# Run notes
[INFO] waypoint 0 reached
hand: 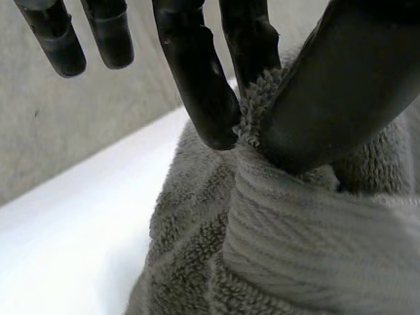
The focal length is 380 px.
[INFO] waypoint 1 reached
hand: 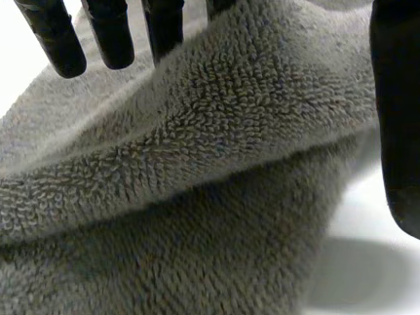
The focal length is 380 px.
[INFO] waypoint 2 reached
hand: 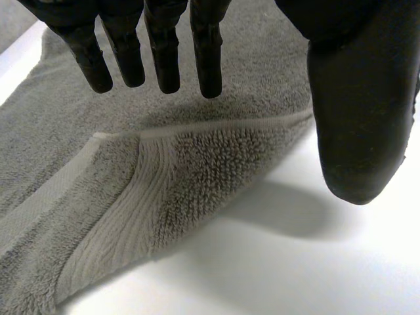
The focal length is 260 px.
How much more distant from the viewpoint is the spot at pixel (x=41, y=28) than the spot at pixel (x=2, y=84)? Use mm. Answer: 157
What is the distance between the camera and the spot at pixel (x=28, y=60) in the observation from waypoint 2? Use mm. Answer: 482
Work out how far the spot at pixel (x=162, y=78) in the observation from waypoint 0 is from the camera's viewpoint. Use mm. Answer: 688
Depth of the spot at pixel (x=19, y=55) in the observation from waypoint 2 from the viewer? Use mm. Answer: 537
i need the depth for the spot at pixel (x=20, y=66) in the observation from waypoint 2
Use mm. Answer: 483
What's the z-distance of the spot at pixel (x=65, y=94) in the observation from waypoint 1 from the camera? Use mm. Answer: 251
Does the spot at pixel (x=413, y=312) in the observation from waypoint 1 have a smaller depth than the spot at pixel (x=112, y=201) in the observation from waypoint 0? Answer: yep
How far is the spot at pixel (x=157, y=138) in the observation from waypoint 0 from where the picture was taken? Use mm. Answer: 590
